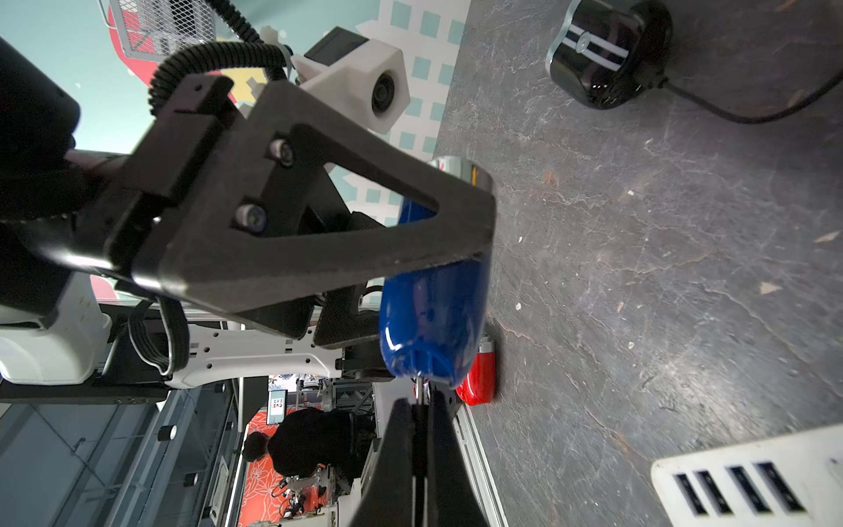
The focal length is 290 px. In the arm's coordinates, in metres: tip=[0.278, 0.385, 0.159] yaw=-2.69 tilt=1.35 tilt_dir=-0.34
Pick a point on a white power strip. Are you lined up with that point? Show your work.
White power strip: at (700, 478)
Going straight down, the gripper lands at: (715, 404)
Offset right in the picture ≈ 0.007 m (as if seen from straight overhead; perspective puts the point's pixel left of the landing spot)
Offset up in the picture ≈ -0.023 m
Picture right, in the arm's axes = (cos(yaw), sin(yaw)) = (cos(-2.69), sin(-2.69)) = (-0.900, -0.436)
Picture up, in the arm's axes = (-sin(yaw), cos(yaw)) = (0.436, -0.900)
Move = offset right · picture right + offset up · picture up = 0.007 · (-0.900, -0.436) + (-0.023) · (0.436, -0.900) = (-0.016, 0.018) m
Goal = tip + move = (0.278, 0.385) + (-0.016, 0.018) = (0.262, 0.403) m
Distance to move = √((-0.016)² + 0.018²) = 0.024 m
Lined up (within 0.02 m)? 0.024 ≥ 0.02, so no
